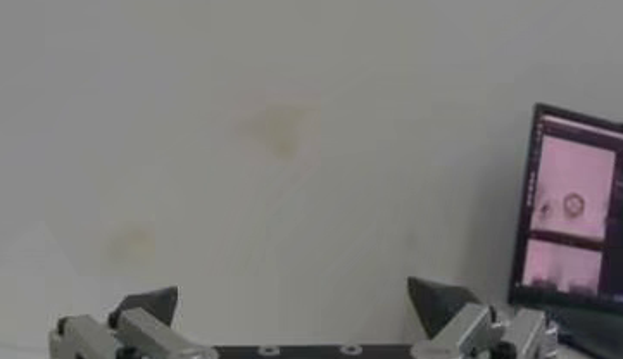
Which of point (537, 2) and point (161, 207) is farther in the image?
point (537, 2)

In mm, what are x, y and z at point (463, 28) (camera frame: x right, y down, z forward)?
(203, -204, 777)

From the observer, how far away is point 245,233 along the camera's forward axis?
727 millimetres

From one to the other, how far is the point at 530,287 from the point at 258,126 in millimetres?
382

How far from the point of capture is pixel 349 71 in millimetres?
744

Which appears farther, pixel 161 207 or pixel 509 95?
pixel 509 95

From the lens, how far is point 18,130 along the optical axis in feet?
2.138

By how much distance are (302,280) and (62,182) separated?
32.6 cm

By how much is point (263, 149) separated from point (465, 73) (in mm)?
295

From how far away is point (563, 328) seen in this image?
613 millimetres

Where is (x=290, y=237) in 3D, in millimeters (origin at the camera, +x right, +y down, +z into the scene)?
(-28, 74, 742)

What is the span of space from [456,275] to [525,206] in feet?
0.498

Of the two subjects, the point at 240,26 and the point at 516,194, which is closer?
the point at 240,26

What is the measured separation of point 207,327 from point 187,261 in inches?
3.51

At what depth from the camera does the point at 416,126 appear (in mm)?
772

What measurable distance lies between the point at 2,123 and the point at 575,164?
69.9 cm

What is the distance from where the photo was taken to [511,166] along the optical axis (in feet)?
2.659

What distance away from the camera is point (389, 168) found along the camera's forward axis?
76.7 centimetres

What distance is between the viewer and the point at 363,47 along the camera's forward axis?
0.745 m

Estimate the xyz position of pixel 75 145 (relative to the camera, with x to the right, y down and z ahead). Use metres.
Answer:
(-0.286, -0.041, 0.668)

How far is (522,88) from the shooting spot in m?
0.805
